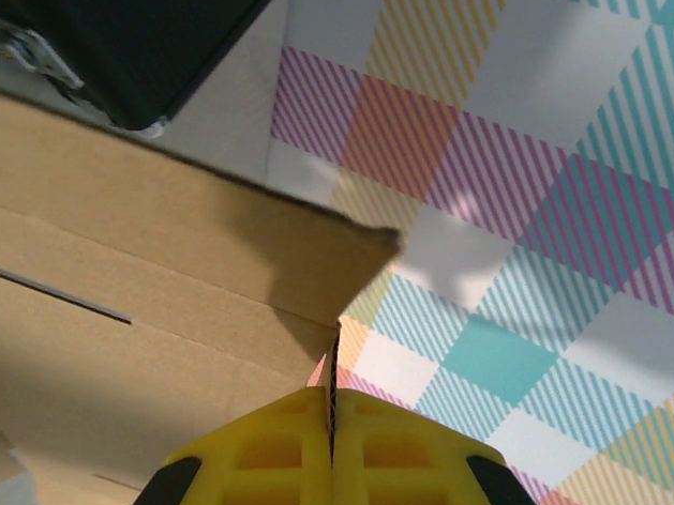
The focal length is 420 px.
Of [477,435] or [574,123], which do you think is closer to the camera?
[574,123]

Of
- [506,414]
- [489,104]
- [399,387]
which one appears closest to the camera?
[489,104]

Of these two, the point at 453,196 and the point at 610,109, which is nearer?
the point at 610,109

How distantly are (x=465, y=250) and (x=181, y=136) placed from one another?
262 millimetres

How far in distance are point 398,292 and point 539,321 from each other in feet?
0.45

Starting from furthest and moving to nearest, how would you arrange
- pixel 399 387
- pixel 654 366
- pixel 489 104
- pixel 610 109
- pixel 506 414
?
pixel 399 387 > pixel 506 414 > pixel 654 366 > pixel 489 104 > pixel 610 109

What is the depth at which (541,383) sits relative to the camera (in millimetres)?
425

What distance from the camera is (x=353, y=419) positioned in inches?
2.94

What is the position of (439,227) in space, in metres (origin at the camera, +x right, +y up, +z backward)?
(0.095, 0.023, -0.392)

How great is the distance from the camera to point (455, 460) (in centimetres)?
6.2

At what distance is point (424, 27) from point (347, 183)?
5.94 inches

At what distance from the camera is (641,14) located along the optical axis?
0.859 feet

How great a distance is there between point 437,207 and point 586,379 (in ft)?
0.71

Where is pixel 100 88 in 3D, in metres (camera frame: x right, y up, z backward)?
(-0.095, 0.066, -0.166)

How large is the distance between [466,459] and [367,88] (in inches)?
13.47

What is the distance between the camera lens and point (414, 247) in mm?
415

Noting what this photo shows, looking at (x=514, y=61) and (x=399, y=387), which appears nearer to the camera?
(x=514, y=61)

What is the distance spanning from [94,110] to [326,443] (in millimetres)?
190

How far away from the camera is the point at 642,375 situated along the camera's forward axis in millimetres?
372

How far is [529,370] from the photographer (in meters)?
0.42

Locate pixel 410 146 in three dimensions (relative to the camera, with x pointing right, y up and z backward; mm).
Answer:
(64, 93, -367)

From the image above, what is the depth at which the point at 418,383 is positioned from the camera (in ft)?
1.65

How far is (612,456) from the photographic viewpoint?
42.7 cm
